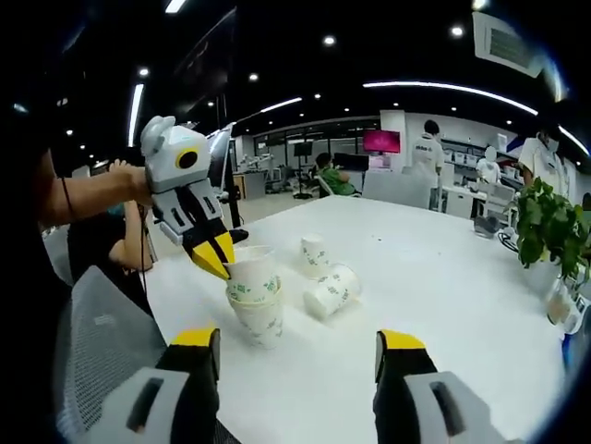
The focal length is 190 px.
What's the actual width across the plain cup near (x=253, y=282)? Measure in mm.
Something like 51 millimetres.
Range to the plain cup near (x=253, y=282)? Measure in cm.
Around 20.5 centimetres.
